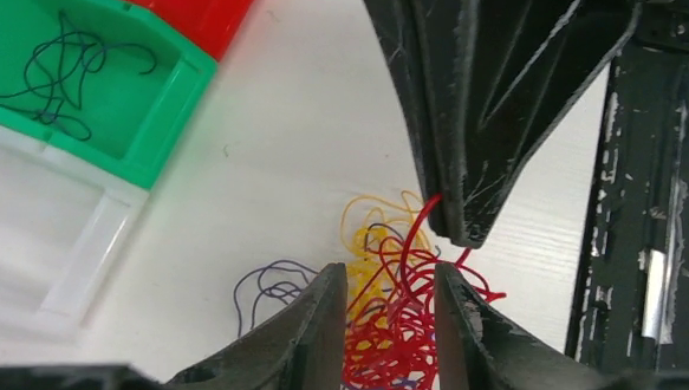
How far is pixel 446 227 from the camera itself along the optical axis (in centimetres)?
14.4

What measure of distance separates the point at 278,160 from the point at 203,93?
0.305ft

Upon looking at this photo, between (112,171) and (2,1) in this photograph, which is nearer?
(112,171)

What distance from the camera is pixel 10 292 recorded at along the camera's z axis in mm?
431

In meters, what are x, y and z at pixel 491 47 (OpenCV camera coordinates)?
(0.036, -0.036, 0.121)

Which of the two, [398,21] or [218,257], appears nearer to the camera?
[398,21]

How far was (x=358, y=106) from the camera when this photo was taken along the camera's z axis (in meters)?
0.448

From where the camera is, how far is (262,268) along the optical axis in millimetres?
416

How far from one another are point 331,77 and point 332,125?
46mm

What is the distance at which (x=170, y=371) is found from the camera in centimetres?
40.2

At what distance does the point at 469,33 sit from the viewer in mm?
107

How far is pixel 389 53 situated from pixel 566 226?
32.8 cm

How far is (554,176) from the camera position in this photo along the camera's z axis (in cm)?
41.4

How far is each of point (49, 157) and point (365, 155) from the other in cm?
23.1

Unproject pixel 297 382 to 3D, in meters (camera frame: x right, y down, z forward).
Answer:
(-0.007, 0.027, 0.075)

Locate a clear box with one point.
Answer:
(5,231)

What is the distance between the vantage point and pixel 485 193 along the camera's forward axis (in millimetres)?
139

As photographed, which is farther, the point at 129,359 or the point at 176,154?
the point at 176,154
